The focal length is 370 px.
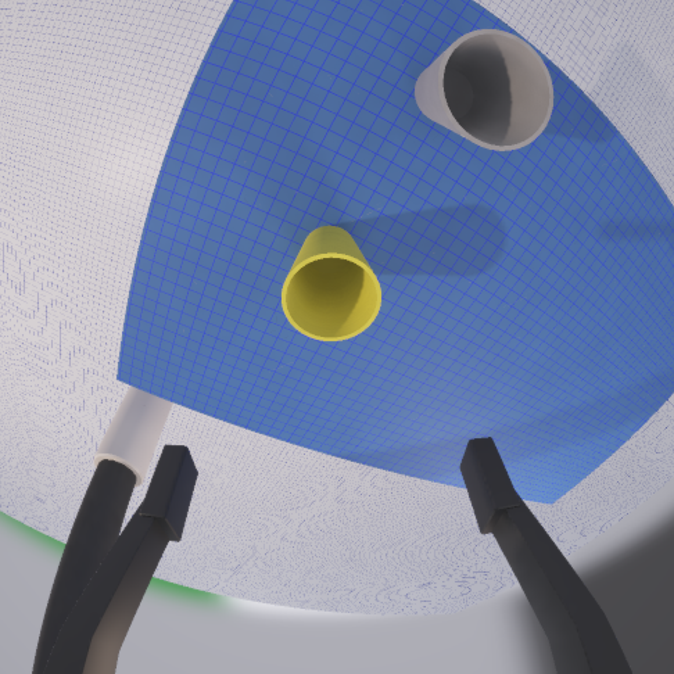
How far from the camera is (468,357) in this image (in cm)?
39.7

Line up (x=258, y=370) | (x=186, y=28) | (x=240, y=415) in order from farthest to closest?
1. (x=186, y=28)
2. (x=240, y=415)
3. (x=258, y=370)

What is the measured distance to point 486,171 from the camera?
11.12 inches

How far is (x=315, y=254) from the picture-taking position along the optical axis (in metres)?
0.23

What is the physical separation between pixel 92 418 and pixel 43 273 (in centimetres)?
88.1

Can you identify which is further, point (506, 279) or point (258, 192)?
point (506, 279)

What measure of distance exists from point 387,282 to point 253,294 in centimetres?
12.8

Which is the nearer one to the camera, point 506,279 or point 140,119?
point 506,279

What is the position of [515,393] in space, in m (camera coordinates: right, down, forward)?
(0.229, 0.072, 0.434)

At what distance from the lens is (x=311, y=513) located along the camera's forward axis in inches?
88.46

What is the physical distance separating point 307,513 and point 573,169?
7.916ft

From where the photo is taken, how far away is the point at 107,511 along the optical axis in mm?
396

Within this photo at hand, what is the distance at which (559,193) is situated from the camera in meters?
0.29

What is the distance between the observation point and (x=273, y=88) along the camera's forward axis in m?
0.24

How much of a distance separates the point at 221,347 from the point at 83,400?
1.78 meters

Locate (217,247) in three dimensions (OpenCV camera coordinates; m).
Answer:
(-0.108, -0.081, 0.316)

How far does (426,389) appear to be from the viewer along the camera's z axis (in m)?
0.42
